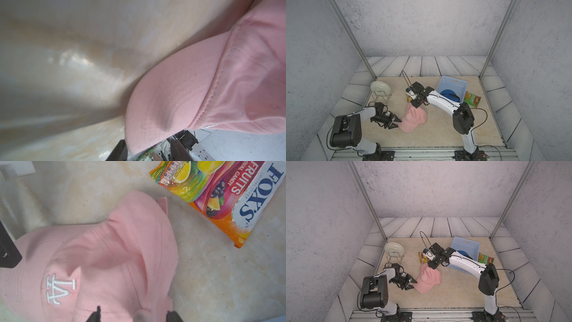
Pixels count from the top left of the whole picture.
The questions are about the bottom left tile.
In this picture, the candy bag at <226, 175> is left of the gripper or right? Right
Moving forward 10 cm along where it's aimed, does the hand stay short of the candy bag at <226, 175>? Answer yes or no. Yes
